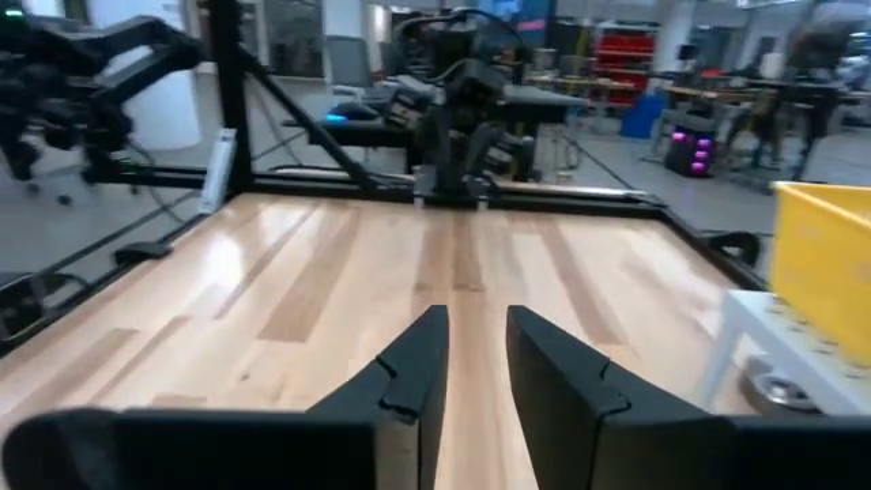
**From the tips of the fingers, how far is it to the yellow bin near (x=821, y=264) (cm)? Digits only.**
19.3

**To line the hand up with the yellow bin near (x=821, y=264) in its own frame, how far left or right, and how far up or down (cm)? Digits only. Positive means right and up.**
[16.8, -2.3]

